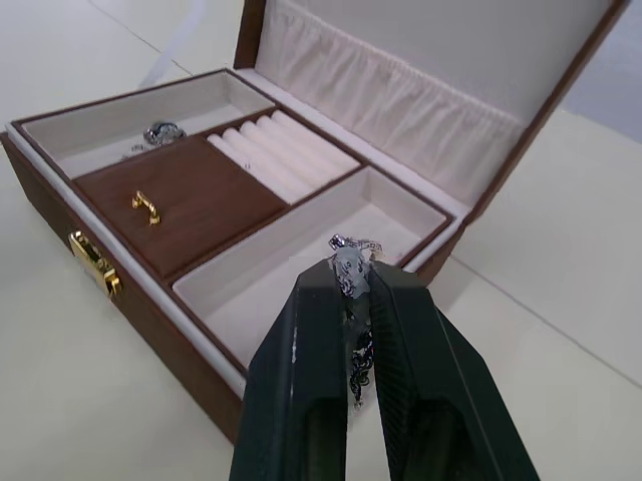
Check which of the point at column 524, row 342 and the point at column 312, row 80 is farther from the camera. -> point at column 312, row 80
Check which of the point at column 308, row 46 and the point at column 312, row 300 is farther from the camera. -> point at column 308, row 46
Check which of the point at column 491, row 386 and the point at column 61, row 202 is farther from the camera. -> point at column 61, row 202
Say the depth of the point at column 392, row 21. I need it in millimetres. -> 247
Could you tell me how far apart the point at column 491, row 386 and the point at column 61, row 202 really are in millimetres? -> 205
